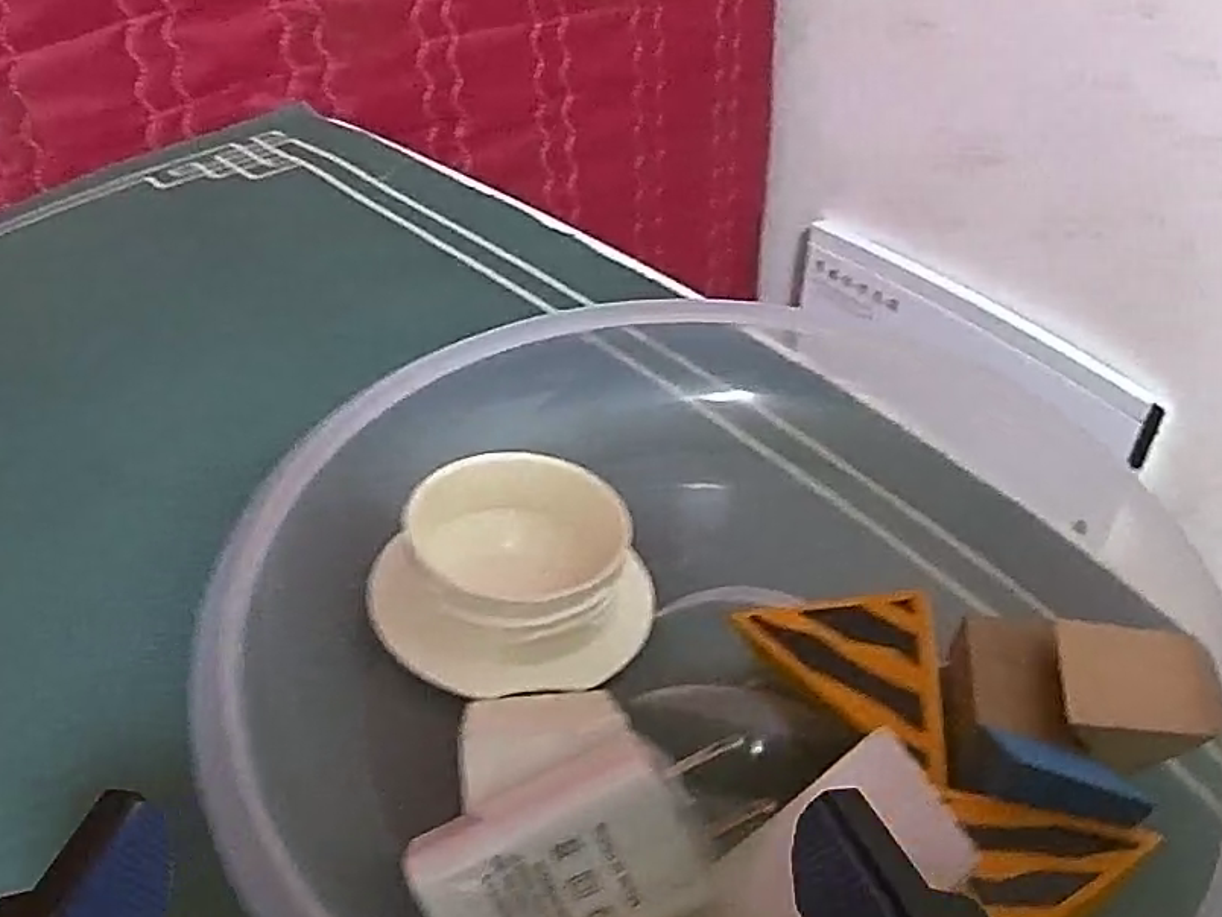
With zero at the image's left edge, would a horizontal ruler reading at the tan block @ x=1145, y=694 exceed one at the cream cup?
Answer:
yes
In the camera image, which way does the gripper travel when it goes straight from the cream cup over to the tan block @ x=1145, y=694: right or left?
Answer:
right
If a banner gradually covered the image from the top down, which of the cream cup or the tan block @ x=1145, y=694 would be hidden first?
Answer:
the cream cup
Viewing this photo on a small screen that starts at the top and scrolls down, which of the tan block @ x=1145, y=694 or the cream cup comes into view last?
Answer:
the tan block
